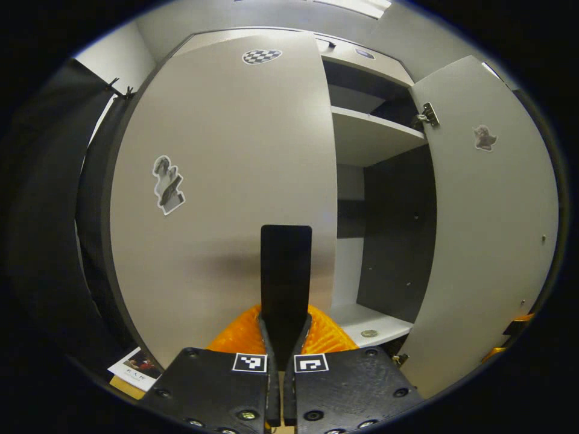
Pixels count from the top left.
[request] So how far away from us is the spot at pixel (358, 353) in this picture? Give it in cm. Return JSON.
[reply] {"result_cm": 6.1}
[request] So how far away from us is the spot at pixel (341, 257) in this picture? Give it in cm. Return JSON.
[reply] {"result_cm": 46.8}
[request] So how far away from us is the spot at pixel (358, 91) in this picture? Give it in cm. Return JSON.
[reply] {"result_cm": 29.7}
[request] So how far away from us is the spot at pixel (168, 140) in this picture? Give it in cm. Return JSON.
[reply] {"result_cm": 14.7}
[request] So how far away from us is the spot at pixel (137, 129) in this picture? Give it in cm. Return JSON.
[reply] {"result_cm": 13.8}
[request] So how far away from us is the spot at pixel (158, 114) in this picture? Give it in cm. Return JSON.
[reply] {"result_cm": 14.3}
